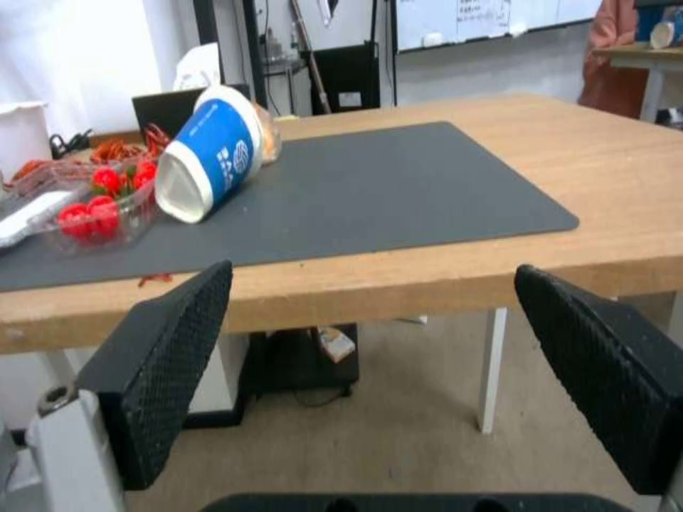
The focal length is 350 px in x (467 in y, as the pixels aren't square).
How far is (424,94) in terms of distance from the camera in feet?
9.024

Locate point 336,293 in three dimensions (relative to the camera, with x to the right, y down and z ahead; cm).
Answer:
(-0.3, 1.5, 20.4)

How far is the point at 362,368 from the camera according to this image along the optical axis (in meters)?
1.276

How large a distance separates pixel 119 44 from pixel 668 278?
3.041 feet

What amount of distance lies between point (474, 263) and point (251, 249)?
0.160m

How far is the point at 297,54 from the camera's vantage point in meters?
2.483

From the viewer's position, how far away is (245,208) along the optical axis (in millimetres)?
338

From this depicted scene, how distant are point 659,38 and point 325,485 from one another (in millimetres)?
1427

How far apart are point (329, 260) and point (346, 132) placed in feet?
1.280

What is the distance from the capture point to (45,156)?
531mm

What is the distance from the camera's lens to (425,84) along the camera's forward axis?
273.0 cm

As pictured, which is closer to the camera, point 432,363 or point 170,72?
point 170,72

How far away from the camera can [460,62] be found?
267.4 cm

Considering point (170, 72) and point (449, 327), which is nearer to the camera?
point (170, 72)

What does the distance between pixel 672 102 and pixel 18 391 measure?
216.4cm

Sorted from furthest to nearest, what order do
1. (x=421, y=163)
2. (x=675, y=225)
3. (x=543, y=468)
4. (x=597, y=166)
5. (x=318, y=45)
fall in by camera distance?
(x=318, y=45)
(x=543, y=468)
(x=421, y=163)
(x=597, y=166)
(x=675, y=225)

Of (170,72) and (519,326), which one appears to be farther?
(519,326)

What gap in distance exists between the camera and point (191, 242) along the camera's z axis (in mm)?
291

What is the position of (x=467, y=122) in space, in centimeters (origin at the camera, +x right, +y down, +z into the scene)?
(19.5, -15.9, 52.9)

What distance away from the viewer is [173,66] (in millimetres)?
834

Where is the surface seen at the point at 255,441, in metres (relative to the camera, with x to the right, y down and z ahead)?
(-0.270, 0.430, 1.075)

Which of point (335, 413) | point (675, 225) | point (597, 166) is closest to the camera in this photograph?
point (675, 225)

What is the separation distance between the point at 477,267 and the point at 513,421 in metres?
1.004
